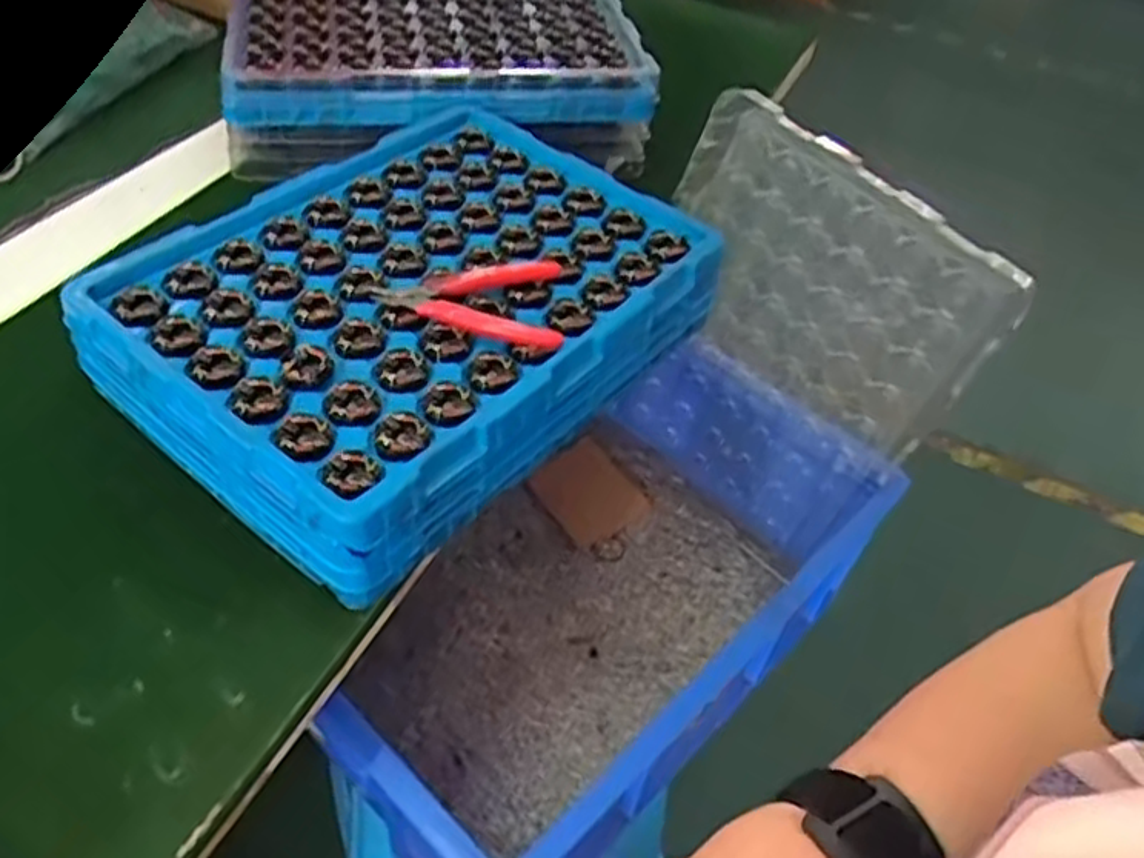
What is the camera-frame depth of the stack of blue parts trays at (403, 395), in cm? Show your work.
Edges: (186, 475), (570, 154)
Real size across the view ≈ 35.4 cm
Size in pixels = sqrt((570 - 186)^2 + (475 - 154)^2) = 500 px
Focal length ≈ 890 px
Depth = focal length * real size / size in pixels = 890 * 35.4 / 500 = 63.0 cm
